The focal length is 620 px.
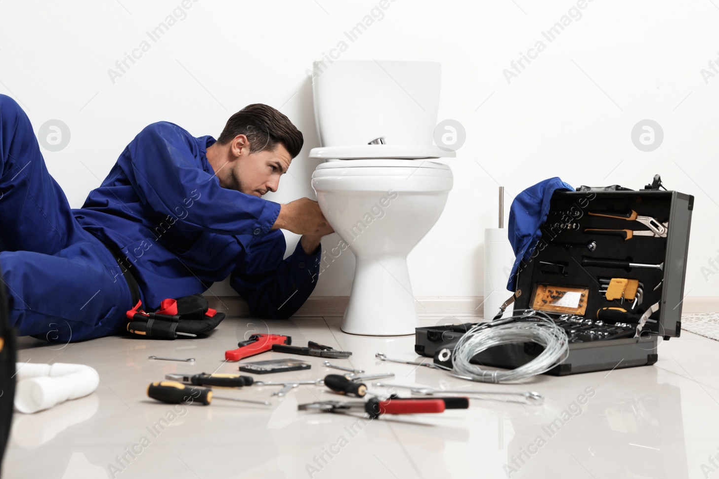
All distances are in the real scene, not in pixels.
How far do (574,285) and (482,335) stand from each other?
523 millimetres

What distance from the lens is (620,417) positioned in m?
1.02

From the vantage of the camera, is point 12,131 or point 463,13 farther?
point 463,13

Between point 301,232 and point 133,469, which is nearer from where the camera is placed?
point 133,469

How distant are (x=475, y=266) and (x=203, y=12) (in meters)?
1.30

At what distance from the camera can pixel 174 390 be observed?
1026 mm

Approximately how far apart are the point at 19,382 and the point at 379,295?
1020 millimetres

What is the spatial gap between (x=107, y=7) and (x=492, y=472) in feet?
6.38

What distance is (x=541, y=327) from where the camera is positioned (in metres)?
1.32

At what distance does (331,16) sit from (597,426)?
1666mm

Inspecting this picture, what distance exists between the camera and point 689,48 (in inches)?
92.1

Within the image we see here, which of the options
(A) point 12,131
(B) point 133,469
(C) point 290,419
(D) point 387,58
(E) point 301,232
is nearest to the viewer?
(B) point 133,469

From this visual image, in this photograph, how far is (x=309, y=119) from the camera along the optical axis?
2.18m

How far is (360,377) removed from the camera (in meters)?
1.24

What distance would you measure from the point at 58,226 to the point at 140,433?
895 mm

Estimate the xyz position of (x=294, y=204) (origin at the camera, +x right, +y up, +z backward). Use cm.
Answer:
(-19, 10, -182)

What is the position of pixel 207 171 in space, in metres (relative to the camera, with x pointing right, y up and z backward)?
(-0.46, 0.21, -1.86)

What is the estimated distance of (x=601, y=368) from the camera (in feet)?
4.47

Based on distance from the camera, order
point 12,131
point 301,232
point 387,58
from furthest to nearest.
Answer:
1. point 387,58
2. point 301,232
3. point 12,131

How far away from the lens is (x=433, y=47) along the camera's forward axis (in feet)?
7.29

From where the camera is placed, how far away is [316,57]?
2.16 metres

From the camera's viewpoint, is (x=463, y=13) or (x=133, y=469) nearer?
(x=133, y=469)

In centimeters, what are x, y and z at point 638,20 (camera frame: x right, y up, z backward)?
(104, 81, -231)
